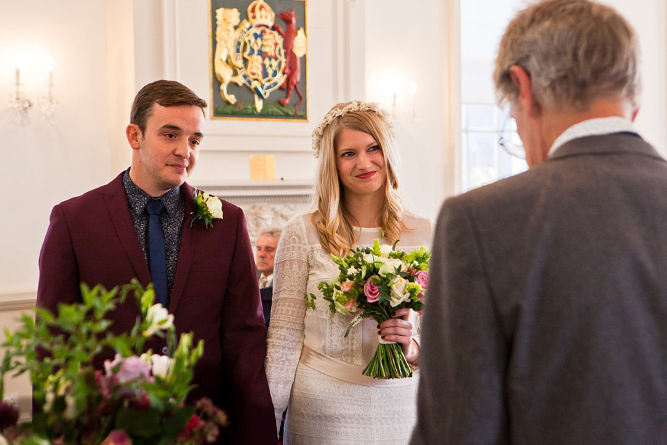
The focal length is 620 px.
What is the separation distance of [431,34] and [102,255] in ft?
18.7

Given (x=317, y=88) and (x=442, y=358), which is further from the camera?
(x=317, y=88)

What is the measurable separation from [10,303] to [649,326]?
16.7 ft

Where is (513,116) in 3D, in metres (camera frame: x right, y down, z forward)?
(0.35, -0.21, 1.21)

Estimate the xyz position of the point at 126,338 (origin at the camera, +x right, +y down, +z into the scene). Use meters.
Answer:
(-0.33, 0.18, 0.98)

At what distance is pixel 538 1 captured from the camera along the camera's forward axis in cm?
117

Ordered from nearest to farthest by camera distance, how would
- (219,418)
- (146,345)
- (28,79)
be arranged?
1. (219,418)
2. (146,345)
3. (28,79)

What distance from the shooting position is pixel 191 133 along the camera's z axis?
2.28 meters

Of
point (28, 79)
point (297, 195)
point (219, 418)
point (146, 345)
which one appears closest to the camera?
point (219, 418)

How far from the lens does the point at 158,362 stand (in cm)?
107

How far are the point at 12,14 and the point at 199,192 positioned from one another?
373 centimetres

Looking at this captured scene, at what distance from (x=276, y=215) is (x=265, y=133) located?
79 centimetres

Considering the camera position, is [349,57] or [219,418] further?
[349,57]

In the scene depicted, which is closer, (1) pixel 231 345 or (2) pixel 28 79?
(1) pixel 231 345

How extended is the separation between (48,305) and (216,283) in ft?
1.84

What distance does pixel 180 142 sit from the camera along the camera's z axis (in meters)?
2.25

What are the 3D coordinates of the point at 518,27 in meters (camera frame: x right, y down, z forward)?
(0.34, -0.36, 1.14)

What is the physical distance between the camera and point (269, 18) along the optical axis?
5.89 m

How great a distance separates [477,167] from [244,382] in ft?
27.9

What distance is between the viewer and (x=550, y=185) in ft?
3.45

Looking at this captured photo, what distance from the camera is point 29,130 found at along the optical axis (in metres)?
5.12

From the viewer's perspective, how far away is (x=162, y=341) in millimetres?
2123

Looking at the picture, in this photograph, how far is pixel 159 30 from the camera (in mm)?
5477
